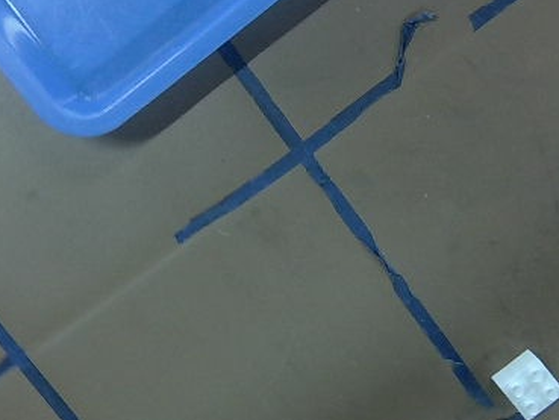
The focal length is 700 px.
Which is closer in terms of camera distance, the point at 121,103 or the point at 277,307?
the point at 121,103

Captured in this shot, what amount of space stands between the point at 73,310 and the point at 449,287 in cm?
25.5

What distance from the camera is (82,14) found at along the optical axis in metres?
0.455

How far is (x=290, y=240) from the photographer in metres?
0.470

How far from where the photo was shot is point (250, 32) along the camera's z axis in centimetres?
45.5

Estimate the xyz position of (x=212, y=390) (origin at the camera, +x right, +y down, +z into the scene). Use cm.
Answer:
(-4.6, 12.5, 48.3)

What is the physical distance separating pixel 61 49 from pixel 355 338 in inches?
10.68

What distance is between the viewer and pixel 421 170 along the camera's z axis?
18.23 inches

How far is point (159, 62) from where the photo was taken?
1.432 feet

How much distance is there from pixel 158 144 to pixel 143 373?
0.515 feet

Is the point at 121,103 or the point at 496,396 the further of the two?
the point at 496,396

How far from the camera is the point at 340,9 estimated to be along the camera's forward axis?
1.484 ft

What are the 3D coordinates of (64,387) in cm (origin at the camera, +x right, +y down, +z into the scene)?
(-14.9, 12.3, 48.4)

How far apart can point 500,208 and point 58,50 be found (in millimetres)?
306

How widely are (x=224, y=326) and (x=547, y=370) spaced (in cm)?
21.6

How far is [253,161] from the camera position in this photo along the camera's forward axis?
18.26 inches

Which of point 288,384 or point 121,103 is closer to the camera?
point 121,103

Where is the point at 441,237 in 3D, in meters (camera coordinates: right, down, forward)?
(0.108, 0.018, 0.468)

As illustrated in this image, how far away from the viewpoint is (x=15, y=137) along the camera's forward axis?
0.465m

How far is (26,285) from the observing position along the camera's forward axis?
18.76 inches

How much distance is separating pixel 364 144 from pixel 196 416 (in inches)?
8.62
